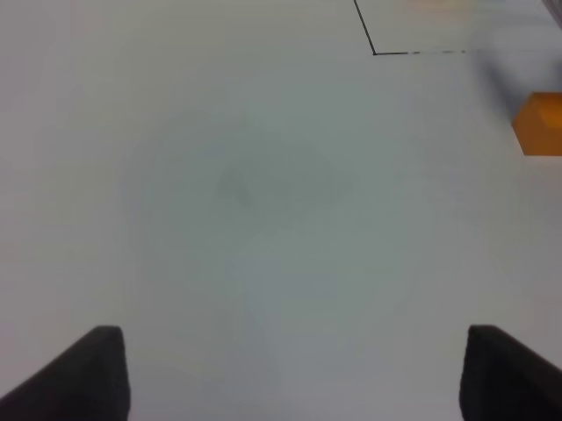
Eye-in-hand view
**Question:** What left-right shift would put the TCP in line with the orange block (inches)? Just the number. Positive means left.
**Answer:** -7.9

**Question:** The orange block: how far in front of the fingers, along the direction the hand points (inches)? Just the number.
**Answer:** 12.7

